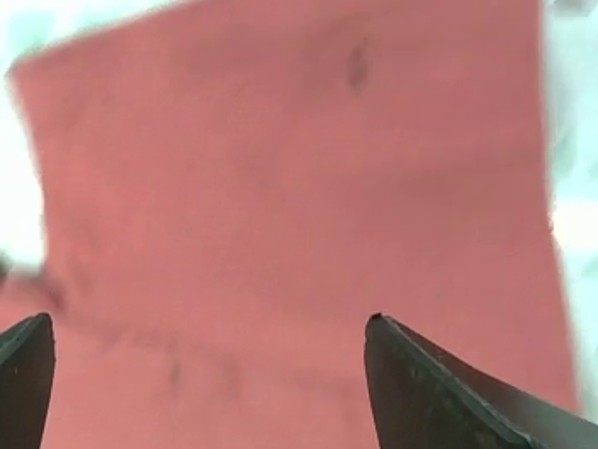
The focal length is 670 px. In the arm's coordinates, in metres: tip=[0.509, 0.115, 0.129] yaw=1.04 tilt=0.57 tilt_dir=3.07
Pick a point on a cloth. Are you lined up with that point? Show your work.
Cloth: pixel (293, 155)
Spot straight below the gripper: (293, 196)
Offset right in the image ≈ -0.001 m
Offset up in the image ≈ 0.016 m
Image right, in the arm's axes = (cos(yaw), sin(yaw)) = (cos(1.04), sin(1.04)) = (0.506, 0.862)
Image up, in the arm's axes = (-sin(yaw), cos(yaw)) = (-0.862, 0.506)
Move = offset right × image right + offset up × image up = -0.001 × (0.506, 0.862) + 0.016 × (-0.862, 0.506) = (-0.014, 0.007) m
Target = tip + move = (0.509, 0.115) + (-0.014, 0.007) = (0.495, 0.122) m
Distance to move = √((-0.014)² + 0.007²) = 0.016 m
Lined up (within 0.02 m)? 0.016 < 0.02, so yes
